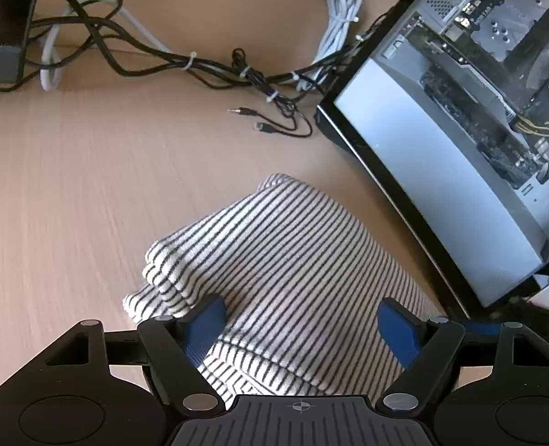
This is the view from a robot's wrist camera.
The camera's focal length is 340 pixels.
[request] Distance from camera: which is greater, the spot at (275, 273) or the spot at (142, 12)?
[reply] The spot at (142, 12).
[request] How far does the camera sit from the spot at (271, 195)?
[reply] 17.7 cm.
[request] Find the distance between the spot at (221, 298) and the camera.
[reply] 13.0 cm.
[request] Depth reading at the spot at (316, 250)?
[reply] 16.7 cm.
[request] Would you say the spot at (394, 335) or the spot at (381, 70) is farther from the camera?
[reply] The spot at (381, 70).
[request] Could you work out the distance between the spot at (271, 195) and the spot at (381, 70)?
[reply] 29.5 cm.
[request] what's the real distance the spot at (275, 273) to the spot at (142, 12)
[reply] 31.4 cm.
